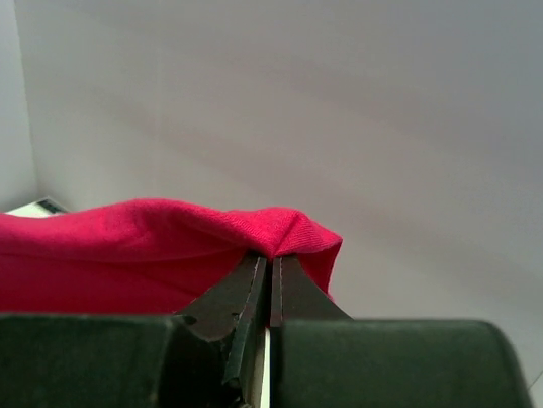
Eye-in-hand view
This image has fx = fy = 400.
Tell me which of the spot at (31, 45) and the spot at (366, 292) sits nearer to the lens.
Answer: spot at (366, 292)
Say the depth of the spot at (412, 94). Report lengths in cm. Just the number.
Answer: 55.0
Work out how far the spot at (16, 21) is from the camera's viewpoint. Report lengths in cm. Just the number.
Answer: 89.8
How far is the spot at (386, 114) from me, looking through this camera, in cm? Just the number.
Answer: 58.0
